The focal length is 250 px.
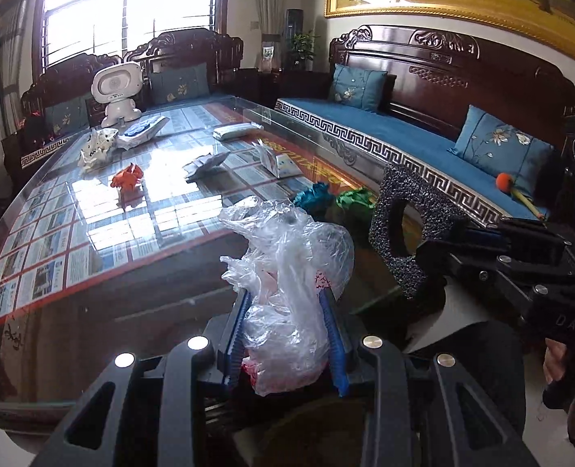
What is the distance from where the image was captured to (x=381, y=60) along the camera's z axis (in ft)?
4.501

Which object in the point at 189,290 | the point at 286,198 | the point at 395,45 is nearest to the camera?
the point at 189,290

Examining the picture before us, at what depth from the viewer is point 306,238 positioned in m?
0.126

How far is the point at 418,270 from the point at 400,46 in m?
1.774

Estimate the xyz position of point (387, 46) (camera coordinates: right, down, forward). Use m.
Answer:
(0.697, -1.303, 1.272)

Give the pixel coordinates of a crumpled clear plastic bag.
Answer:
(290, 247)

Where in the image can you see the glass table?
(81,308)

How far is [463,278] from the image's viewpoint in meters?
0.091

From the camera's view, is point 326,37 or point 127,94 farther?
point 326,37

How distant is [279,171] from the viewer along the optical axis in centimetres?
43.9

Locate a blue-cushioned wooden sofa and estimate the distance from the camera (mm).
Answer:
(406,134), 1118 mm

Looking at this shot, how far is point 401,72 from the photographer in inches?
50.10

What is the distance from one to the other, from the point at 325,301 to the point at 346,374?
3.9 cm

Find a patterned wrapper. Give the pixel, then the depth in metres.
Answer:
(97, 148), 0.485 metres

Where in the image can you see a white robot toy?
[117, 89]

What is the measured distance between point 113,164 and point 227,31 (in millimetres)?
2196

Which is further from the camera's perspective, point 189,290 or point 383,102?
point 383,102

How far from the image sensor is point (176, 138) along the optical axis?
634mm

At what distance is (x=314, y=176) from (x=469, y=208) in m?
0.602

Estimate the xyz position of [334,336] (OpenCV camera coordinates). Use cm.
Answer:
(1.7, 3.7, 8.3)

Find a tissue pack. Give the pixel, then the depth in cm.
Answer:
(237, 130), 61.2 cm

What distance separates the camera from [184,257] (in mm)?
273

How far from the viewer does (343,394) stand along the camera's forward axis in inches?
2.55
